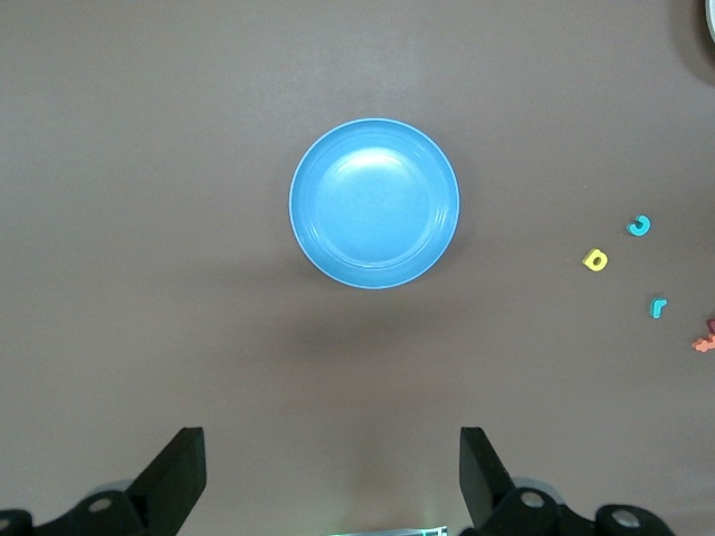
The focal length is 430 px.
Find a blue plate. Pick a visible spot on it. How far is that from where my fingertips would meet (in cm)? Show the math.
Where the fingertips would meet: pixel (333, 436), depth ≈ 16.4 cm
Blue plate: pixel (373, 189), depth ≈ 51.7 cm
Forward = object depth - fingertip depth = 51.7 - 16.4 = 35.3 cm
Right of the fingertips ≈ 2.5 cm
Down from the fingertips ≈ -16.2 cm
Total distance = sqrt(forward^2 + right^2 + down^2) = sqrt(35.3^2 + 2.5^2 + (-16.2)^2) = 38.9 cm
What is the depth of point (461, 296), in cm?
55.6
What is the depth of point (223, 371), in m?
0.573
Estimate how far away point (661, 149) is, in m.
0.517
